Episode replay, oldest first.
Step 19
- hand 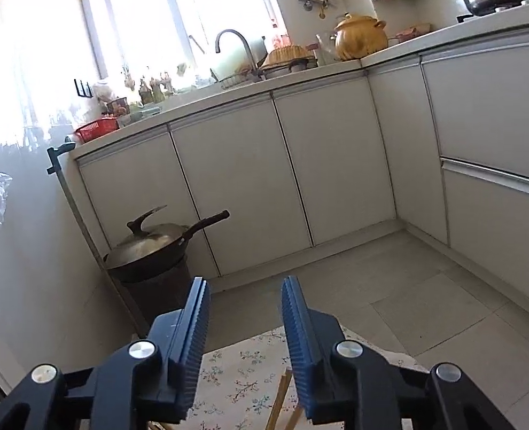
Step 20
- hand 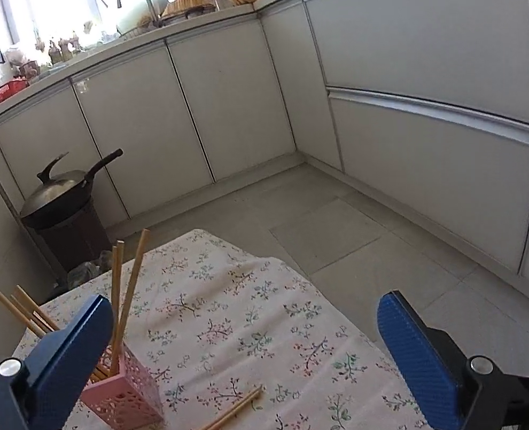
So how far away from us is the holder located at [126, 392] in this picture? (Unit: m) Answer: Approximately 0.302 meters.
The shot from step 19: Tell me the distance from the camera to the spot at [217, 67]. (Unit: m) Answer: Approximately 1.487 meters.
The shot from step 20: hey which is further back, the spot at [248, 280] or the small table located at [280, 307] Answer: The spot at [248, 280].
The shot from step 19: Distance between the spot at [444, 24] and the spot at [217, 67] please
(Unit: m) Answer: Approximately 1.157 meters.
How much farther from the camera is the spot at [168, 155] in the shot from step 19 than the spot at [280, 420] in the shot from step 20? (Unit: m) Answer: 0.871 meters.
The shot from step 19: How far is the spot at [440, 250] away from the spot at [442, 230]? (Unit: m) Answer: Approximately 0.113 meters.
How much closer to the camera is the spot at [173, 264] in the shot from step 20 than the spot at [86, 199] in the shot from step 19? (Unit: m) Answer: 0.538 meters.
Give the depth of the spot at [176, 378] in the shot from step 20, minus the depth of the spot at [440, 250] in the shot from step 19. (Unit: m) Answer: -0.733 meters.
